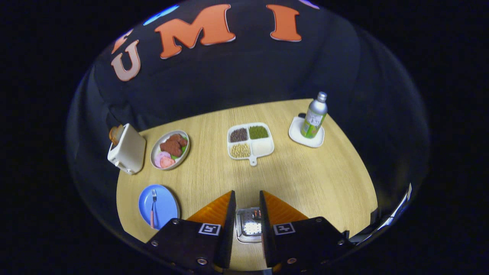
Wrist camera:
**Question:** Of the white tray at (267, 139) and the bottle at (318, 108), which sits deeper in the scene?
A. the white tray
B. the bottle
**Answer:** A.

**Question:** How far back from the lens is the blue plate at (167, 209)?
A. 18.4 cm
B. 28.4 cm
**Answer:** B.

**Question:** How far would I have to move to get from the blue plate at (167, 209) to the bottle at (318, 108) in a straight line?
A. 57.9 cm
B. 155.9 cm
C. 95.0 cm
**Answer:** A.

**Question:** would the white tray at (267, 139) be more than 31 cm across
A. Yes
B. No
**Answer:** B.

